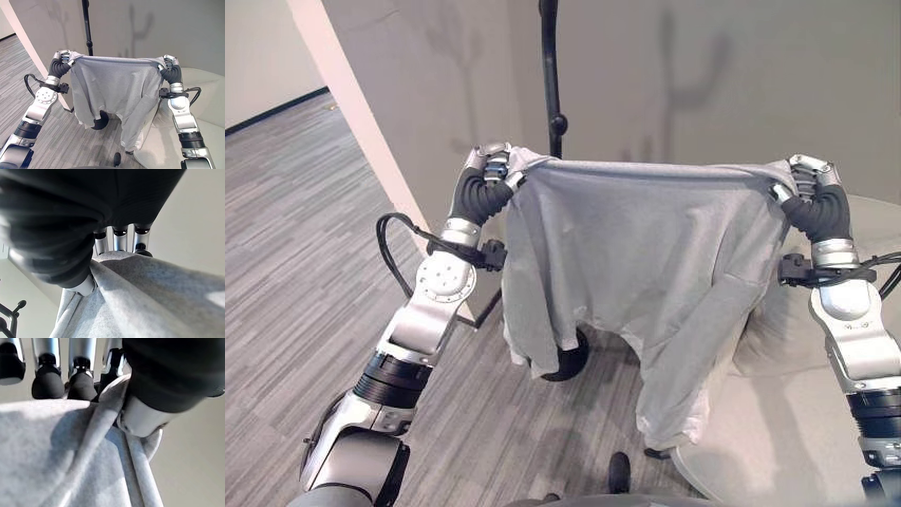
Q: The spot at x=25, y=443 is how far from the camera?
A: Approximately 9.4 cm
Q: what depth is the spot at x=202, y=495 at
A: Approximately 68.9 cm
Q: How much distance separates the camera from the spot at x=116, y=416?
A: Approximately 10.8 cm
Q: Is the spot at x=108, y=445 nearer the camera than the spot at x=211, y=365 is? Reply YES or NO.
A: NO
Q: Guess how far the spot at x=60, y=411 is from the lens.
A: Approximately 10.7 cm
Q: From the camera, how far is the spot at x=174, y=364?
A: Approximately 6.9 cm
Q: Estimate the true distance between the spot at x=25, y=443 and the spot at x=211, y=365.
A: Approximately 7.8 cm
